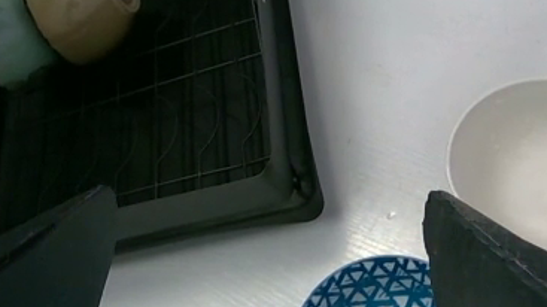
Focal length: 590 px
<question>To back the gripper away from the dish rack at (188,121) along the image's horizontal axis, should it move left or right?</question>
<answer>Right</answer>
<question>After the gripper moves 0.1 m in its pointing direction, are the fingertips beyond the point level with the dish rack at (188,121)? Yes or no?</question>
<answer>No</answer>
